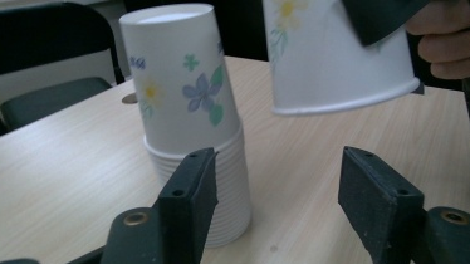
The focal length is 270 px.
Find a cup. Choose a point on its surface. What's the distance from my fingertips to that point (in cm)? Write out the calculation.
Where the fingertips would meet: pixel (275, 169), depth ≈ 11.4 cm
Cup: pixel (174, 47), depth ≈ 14.6 cm
Forward = object depth - fingertip depth = 14.6 - 11.4 = 3.2 cm
Right of the fingertips ≈ -5.2 cm
Down from the fingertips ≈ -6.3 cm
Distance = √(forward² + right² + down²) = √(3.2² + (-5.2)² + (-6.3)²) = 8.8 cm
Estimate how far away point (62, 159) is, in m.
0.358
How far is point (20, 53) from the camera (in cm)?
78.2
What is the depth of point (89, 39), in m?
0.876
